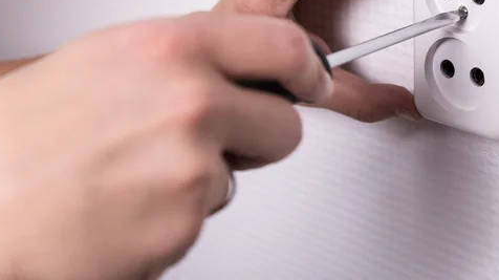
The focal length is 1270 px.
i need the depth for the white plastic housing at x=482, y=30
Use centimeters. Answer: The estimated depth of the white plastic housing at x=482, y=30 from the camera is 61.4 cm.
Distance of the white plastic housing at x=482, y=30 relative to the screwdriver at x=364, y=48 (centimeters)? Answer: The distance from the screwdriver at x=364, y=48 to the white plastic housing at x=482, y=30 is 6.5 cm.
